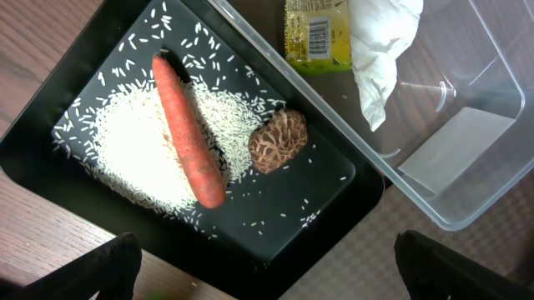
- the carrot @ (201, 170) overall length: 13 cm
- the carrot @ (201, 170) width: 2 cm
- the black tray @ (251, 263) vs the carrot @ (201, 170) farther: the black tray
